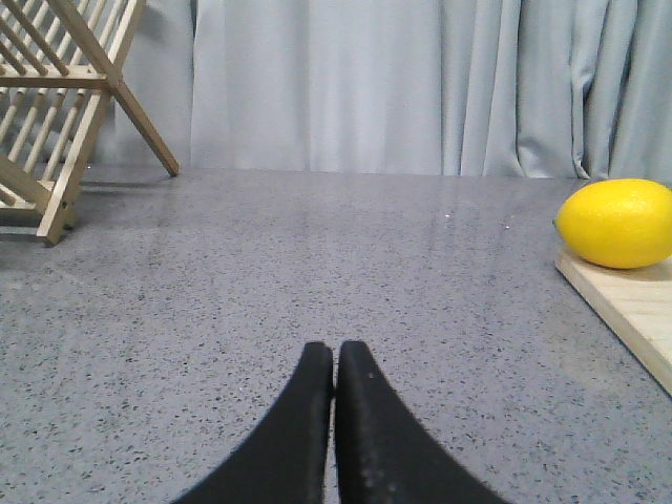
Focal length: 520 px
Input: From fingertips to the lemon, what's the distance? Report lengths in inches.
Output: approx. 12.6 in
